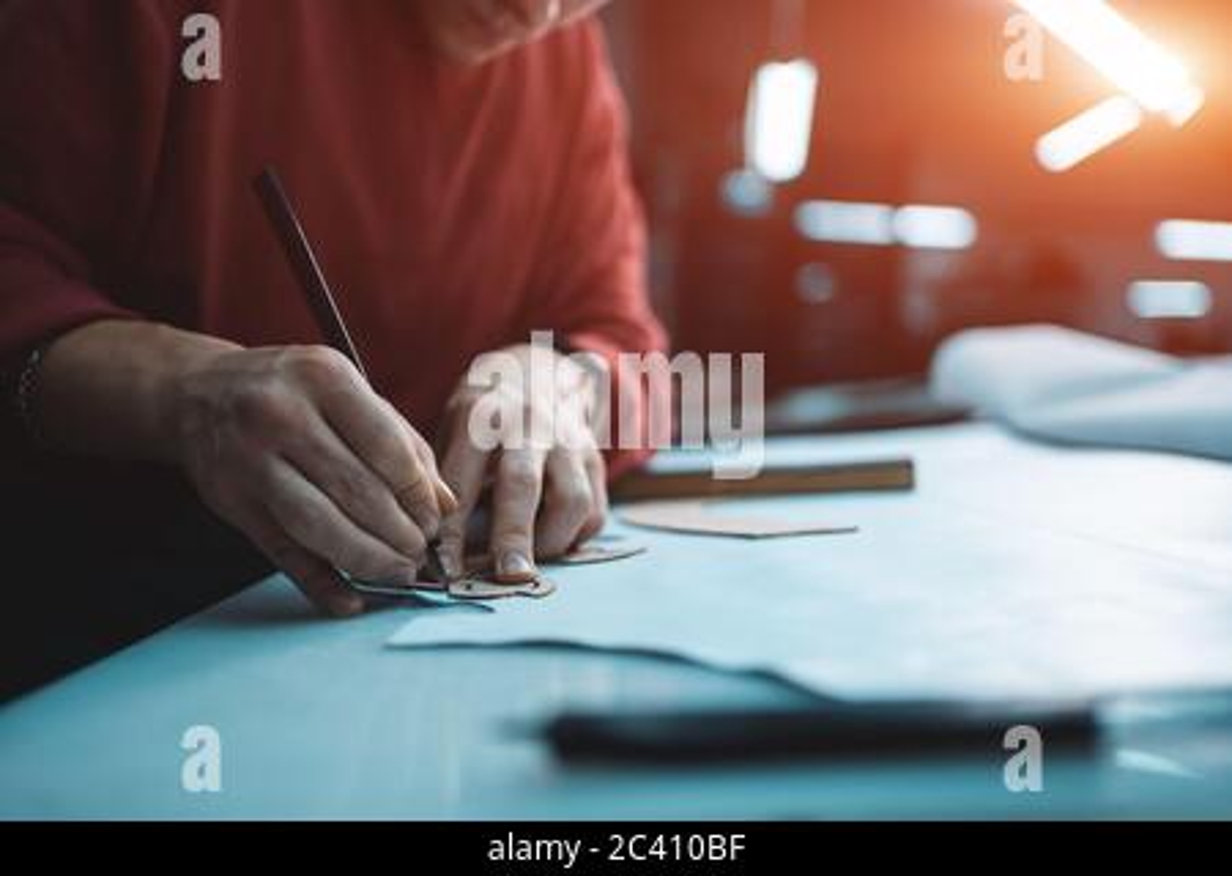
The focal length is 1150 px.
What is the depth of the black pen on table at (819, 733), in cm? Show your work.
Edges: (545, 741), (1099, 726)
Real size ≈ 12.5 cm
Apparent size = √((1099 − 545)² + (741 − 726)²) = 554 px
Depth = focal length × real size / apparent size = 1150 × 12.5 / 554 = 25.9 cm
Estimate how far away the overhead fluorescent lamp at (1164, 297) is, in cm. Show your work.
Edges: (1126, 299), (1212, 299)
Real size ≈ 19.0 cm
Apparent size = 1212 − 1126 = 86 px
Depth = focal length × real size / apparent size = 1150 × 19.0 / 86 = 254.1 cm
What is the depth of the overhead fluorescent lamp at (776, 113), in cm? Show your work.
Edges: (788, 59), (774, 183)
Real size ≈ 26.1 cm
Apparent size = √((788 − 774)² + (183 − 59)²) = 125 px
Depth = focal length × real size / apparent size = 1150 × 26.1 / 125 = 240.1 cm
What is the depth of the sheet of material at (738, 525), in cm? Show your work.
Edges: (619, 514), (858, 529)
Real size ≈ 11.9 cm
Apparent size = √((858 − 619)² + (529 − 514)²) = 239 px
Depth = focal length × real size / apparent size = 1150 × 11.9 / 239 = 57.3 cm
